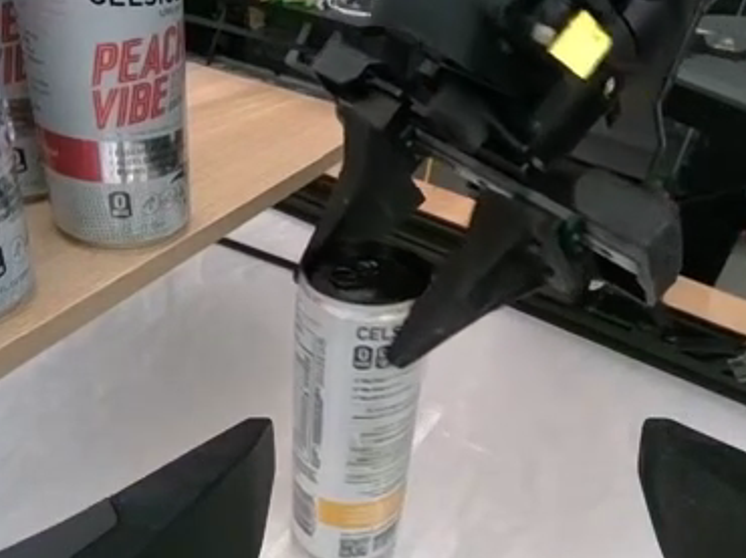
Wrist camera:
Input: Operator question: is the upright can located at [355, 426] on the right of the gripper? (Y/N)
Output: N.
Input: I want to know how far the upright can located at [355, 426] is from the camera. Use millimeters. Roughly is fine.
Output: ~276 millimetres.
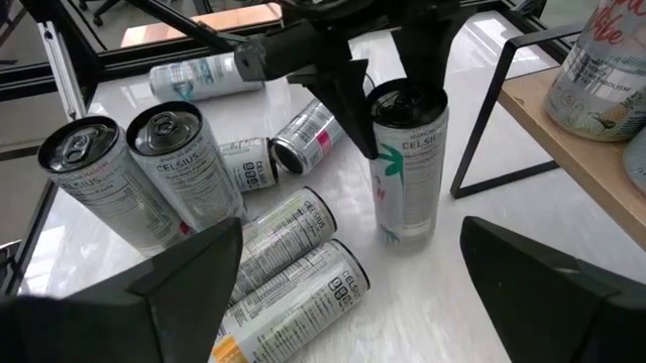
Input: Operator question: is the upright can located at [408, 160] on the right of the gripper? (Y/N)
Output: Y.
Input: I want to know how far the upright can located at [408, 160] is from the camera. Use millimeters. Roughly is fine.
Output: ~224 millimetres.
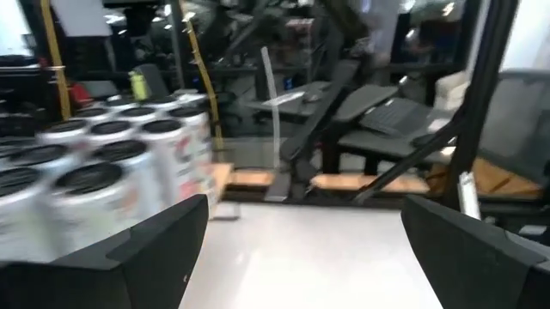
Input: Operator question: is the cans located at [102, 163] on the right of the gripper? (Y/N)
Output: N.
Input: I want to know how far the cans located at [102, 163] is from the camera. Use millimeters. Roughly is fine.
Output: ~241 millimetres.
